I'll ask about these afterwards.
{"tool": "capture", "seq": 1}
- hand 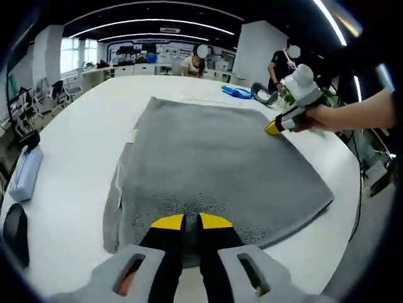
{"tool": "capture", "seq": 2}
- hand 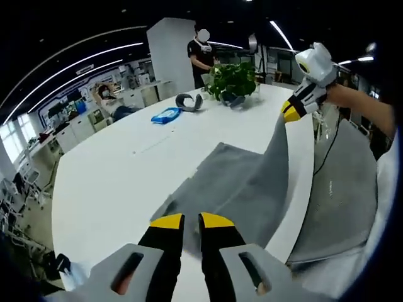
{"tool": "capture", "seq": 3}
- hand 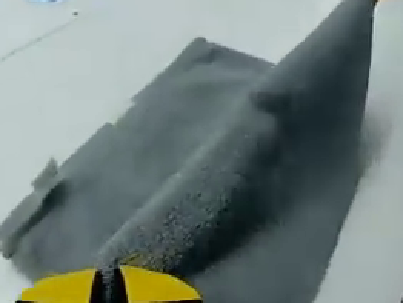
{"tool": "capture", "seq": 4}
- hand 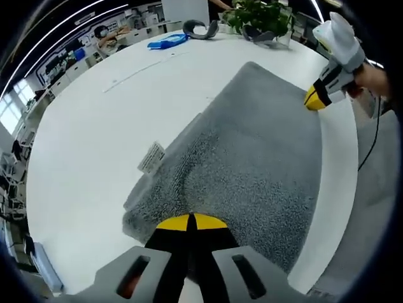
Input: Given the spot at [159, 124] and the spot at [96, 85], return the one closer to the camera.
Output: The spot at [159, 124]
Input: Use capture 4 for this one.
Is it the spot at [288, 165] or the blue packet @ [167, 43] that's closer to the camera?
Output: The spot at [288, 165]
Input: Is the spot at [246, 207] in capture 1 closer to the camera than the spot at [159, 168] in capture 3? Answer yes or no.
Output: Yes
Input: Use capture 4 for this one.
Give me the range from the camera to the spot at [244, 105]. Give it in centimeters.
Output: 17.0 centimetres
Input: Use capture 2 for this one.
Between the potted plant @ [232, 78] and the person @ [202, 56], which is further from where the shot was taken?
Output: The person
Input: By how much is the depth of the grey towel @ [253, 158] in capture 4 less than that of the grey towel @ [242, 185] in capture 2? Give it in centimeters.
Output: 18.8 centimetres
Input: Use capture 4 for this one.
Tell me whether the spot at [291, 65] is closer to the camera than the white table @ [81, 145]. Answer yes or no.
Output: No
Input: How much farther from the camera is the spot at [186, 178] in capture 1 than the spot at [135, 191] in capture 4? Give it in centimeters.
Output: 3.0 centimetres
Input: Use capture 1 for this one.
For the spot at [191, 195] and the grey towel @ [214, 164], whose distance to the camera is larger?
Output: The grey towel @ [214, 164]
